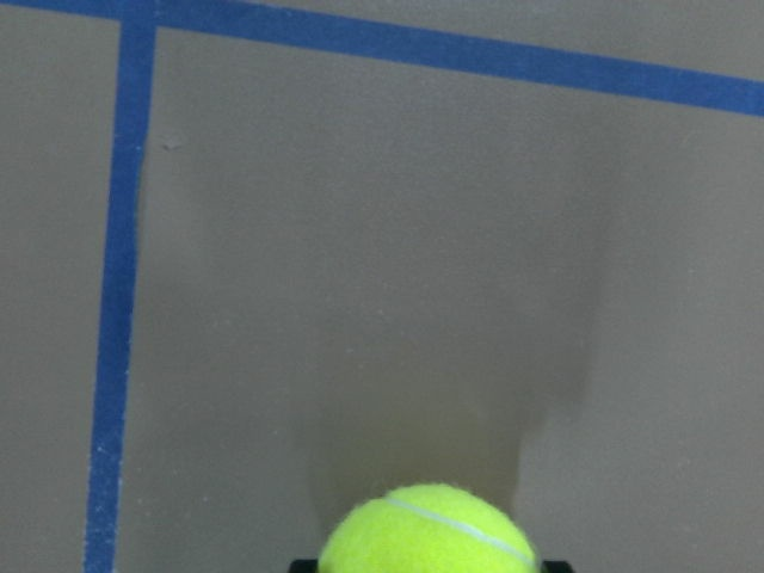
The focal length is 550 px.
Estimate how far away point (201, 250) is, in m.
0.17
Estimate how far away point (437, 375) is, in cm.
17.8
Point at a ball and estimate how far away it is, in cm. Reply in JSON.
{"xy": [427, 528], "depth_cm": 13.9}
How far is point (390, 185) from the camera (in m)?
0.17
